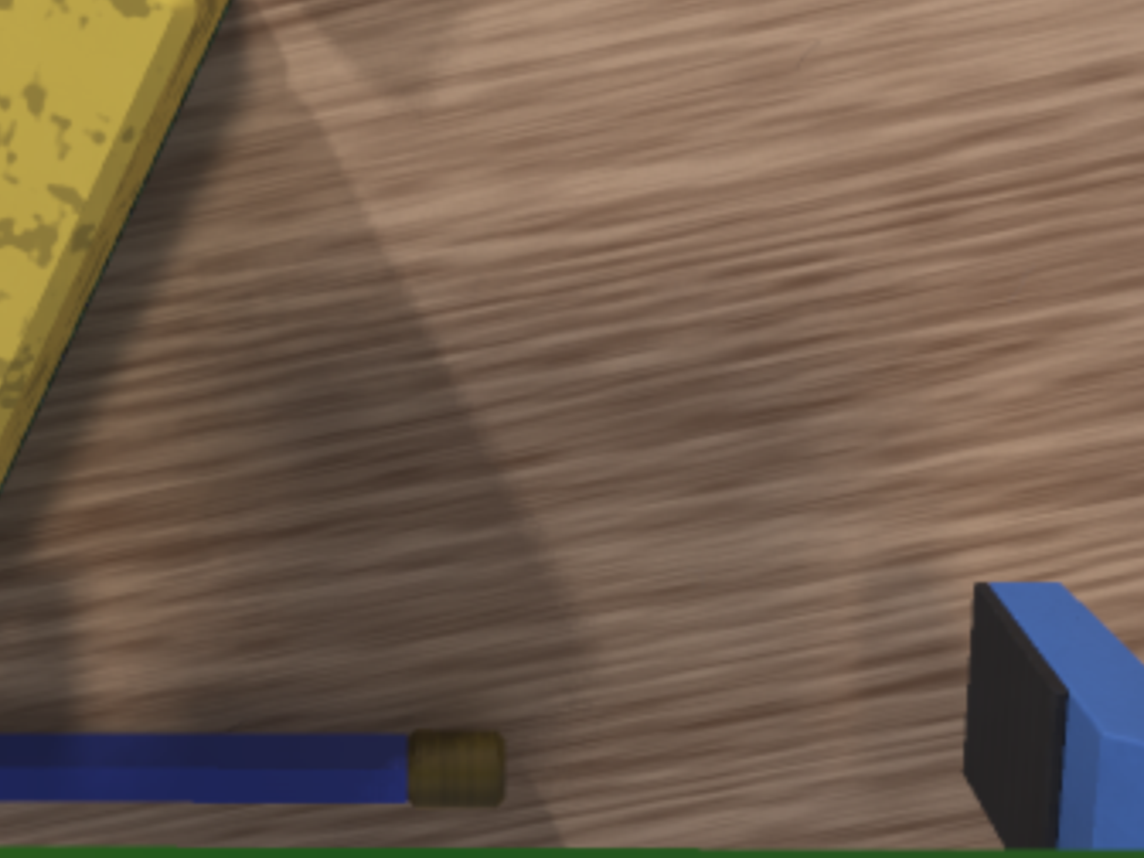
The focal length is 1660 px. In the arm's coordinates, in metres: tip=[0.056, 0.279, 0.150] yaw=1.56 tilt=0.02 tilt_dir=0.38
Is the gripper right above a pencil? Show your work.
Pencil: at (209, 767)
Going straight down, the gripper lands at: (452, 471)
Offset right in the image ≈ -0.031 m
Offset up in the image ≈ -0.035 m
Image right, in the arm's axes = (cos(yaw), sin(yaw)) = (cos(1.56), sin(1.56)) = (0.011, 1.000)
Image up, in the arm's axes = (-sin(yaw), cos(yaw)) = (-1.000, 0.011)
Move = offset right × image right + offset up × image up = -0.031 × (0.011, 1.000) + (-0.035) × (-1.000, 0.011) = (0.035, -0.031) m
Target = tip + move = (0.056, 0.279) + (0.035, -0.031) = (0.091, 0.248) m
Distance to move = √(0.035² + (-0.031)²) = 0.047 m
Lined up (within 0.02 m)? 0.047 ≥ 0.02, so no
